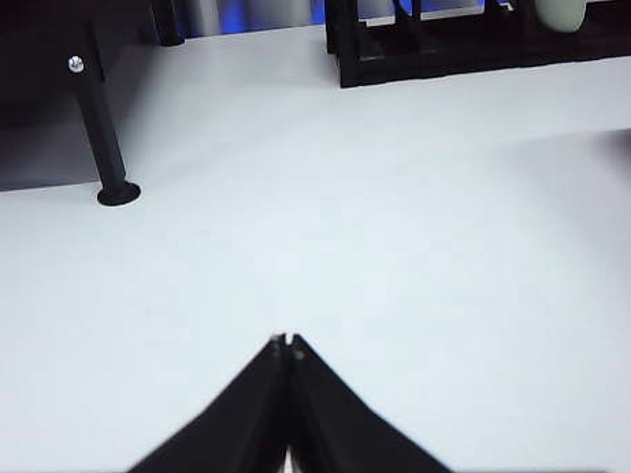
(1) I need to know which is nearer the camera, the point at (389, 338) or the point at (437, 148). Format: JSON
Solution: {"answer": "point at (389, 338)"}
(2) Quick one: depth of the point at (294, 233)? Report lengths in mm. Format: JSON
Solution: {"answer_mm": 360}
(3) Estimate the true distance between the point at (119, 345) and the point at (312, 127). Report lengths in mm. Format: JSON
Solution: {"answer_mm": 254}
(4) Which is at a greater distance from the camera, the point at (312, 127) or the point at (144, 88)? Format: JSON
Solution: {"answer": "point at (144, 88)"}
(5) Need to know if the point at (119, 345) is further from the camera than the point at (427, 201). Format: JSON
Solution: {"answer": false}
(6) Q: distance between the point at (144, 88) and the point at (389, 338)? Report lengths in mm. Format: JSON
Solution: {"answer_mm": 410}
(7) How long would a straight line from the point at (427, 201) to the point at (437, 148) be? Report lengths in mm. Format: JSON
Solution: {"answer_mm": 74}
